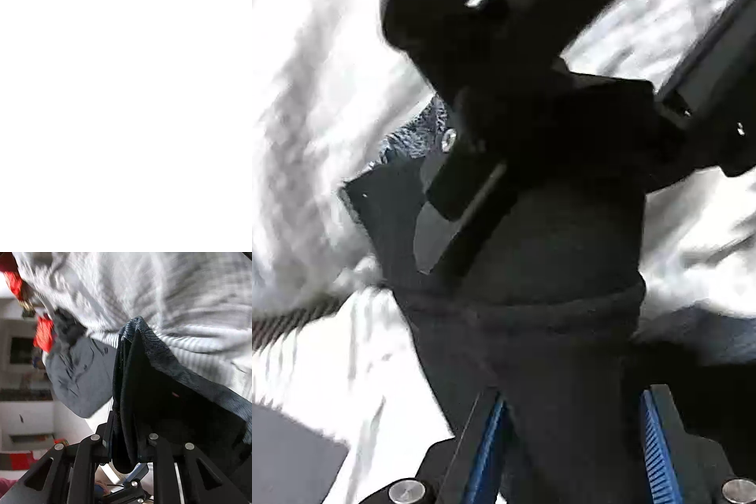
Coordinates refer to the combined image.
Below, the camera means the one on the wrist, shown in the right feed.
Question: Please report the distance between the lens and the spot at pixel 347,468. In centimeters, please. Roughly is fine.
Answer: 29

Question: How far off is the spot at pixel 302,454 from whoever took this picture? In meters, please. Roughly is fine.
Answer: 0.30

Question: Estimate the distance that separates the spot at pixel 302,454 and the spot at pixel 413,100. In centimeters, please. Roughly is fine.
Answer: 25

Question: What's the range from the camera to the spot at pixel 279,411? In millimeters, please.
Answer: 343

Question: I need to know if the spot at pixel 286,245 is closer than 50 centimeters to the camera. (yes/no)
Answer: Yes.

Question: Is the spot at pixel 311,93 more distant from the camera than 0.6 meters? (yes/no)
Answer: No.

